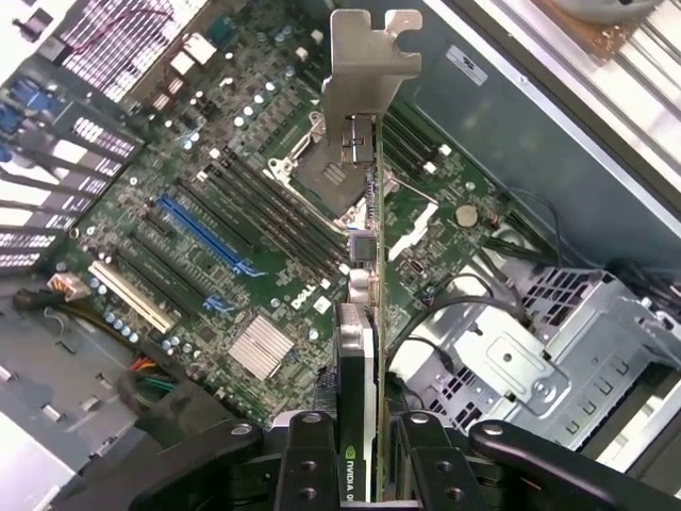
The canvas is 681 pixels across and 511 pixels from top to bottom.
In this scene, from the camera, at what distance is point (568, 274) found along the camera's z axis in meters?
0.35

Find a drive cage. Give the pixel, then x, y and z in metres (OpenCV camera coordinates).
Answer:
(532, 362), at (0.140, 0.074, 0.303)

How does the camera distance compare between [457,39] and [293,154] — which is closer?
[457,39]

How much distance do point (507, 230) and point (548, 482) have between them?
0.34 m

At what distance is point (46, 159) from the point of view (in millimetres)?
280

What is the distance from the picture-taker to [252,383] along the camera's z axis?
0.38 metres

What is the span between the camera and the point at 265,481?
0.10 metres

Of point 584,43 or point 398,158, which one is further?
point 584,43

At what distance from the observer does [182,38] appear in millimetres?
337

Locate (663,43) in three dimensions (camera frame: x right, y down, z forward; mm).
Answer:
(317, -213, 406)

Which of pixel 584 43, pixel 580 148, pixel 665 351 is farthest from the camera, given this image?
pixel 584 43

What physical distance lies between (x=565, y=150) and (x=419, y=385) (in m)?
0.24

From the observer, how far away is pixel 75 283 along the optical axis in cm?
35.5

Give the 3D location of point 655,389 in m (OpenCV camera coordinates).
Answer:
(0.226, 0.092, 0.296)

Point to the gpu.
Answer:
(367,266)

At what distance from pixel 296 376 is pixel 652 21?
48.3cm

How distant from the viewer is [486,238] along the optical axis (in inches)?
15.04

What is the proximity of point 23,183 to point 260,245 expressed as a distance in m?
0.17

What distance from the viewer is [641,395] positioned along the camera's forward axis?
302 mm

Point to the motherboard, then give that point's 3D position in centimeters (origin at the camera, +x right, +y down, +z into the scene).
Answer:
[245, 212], at (-7.7, -3.9, 34.4)
